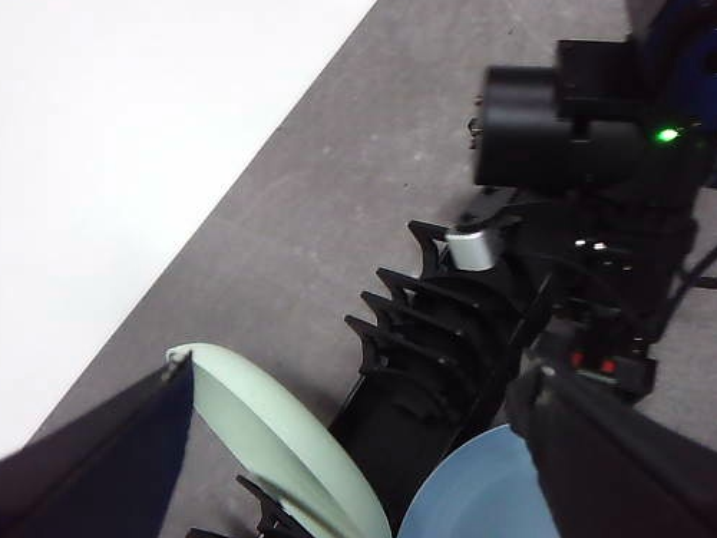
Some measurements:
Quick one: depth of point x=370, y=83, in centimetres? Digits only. 81.5
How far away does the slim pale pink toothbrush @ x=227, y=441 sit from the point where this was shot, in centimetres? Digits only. Not found.
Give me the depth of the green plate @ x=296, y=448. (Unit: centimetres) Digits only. 34.3
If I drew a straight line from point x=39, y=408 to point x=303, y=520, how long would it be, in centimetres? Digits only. 44.0
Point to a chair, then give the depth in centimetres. Not in the image.
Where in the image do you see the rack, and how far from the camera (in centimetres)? x=439, y=343, 45.7 cm
